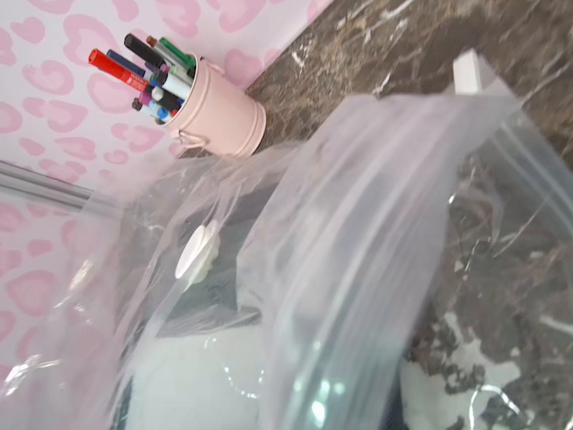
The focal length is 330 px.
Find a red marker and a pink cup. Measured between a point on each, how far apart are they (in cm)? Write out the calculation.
Red marker: at (99, 60), depth: about 33.5 cm
Pink cup: at (219, 121), depth: about 40.2 cm
Difference across the image: about 11.4 cm
Depth difference = 40.2 - 33.5 = 6.7 cm
Total distance = sqrt(difference across the image^2 + depth difference^2) = sqrt(11.4^2 + 6.7^2) = 13.2 cm
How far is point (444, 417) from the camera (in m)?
0.23
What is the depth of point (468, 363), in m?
0.23
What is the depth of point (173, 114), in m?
0.38
